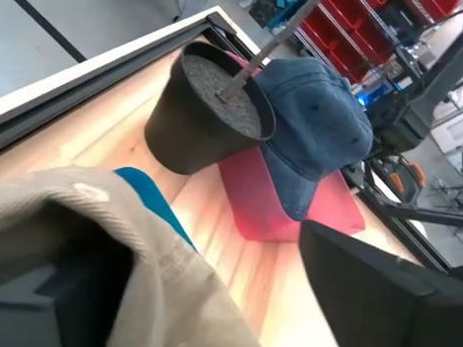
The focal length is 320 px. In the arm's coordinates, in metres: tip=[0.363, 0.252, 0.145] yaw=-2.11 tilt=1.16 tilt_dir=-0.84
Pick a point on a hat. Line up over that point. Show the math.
Hat: at (321, 141)
Where the gripper would land: (70, 342)
Offset right in the image ≈ 0.202 m
Offset up in the image ≈ 0.219 m
Image right, in the arm's axes = (cos(yaw), sin(yaw)) = (cos(-2.11), sin(-2.11)) = (-0.513, -0.858)
Image up, in the arm's axes = (-sin(yaw), cos(yaw)) = (0.858, -0.513)
Move = offset right * image right + offset up * image up = 0.202 * (-0.513, -0.858) + 0.219 * (0.858, -0.513) = (0.084, -0.286) m
New position = tip + move = (0.363, 0.252) + (0.084, -0.286) = (0.447, -0.034) m
Length of the move = sqrt(0.084^2 + (-0.286)^2) = 0.298 m
Lined up to begin with (within 0.02 m)? 0.298 >= 0.02, so no
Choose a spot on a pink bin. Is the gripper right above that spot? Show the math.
Pink bin: at (263, 222)
Where the gripper would land: (70, 342)
Offset right in the image ≈ 0.162 m
Offset up in the image ≈ 0.133 m
Image right, in the arm's axes = (cos(yaw), sin(yaw)) = (cos(-2.11), sin(-2.11)) = (-0.513, -0.858)
Image up, in the arm's axes = (-sin(yaw), cos(yaw)) = (0.858, -0.513)
Move = offset right * image right + offset up * image up = 0.162 * (-0.513, -0.858) + 0.133 * (0.858, -0.513) = (0.031, -0.207) m
New position = tip + move = (0.363, 0.252) + (0.031, -0.207) = (0.394, 0.045) m
Length of the move = sqrt(0.031^2 + (-0.207)^2) = 0.209 m
Lined up (within 0.02 m)? 0.209 >= 0.02, so no
